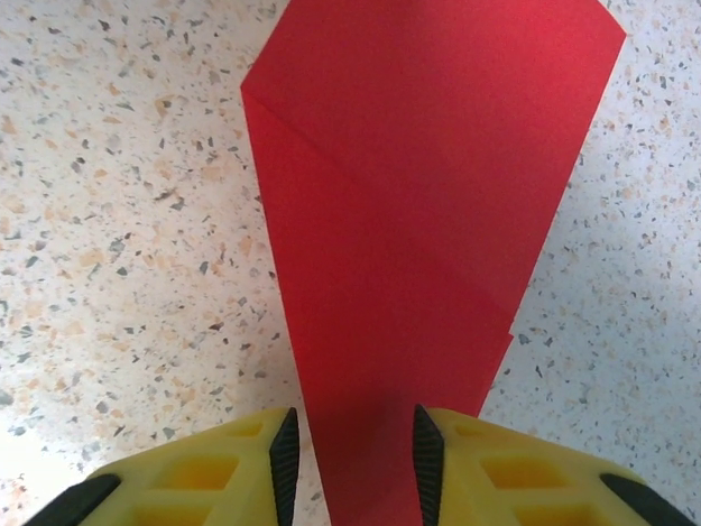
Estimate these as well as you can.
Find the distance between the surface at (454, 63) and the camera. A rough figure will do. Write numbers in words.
Five inches
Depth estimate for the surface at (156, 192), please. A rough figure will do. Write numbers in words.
Four inches
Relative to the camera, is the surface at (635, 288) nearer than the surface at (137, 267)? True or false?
False
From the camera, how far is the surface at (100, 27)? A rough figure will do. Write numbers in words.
Four inches
